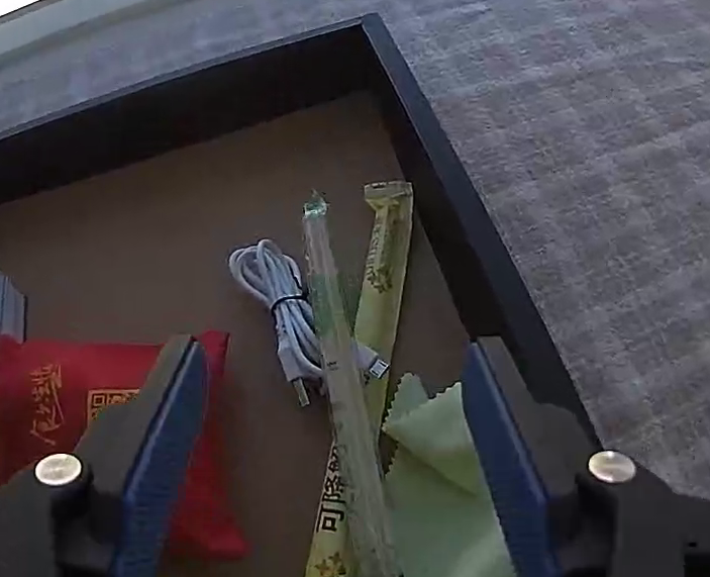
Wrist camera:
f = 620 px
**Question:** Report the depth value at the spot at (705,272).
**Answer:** Its depth is about 0.274 meters.

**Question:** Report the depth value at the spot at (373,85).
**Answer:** Its depth is about 0.344 meters.

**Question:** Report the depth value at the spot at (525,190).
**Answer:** Its depth is about 0.313 meters.

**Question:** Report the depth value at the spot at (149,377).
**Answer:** Its depth is about 0.102 meters.

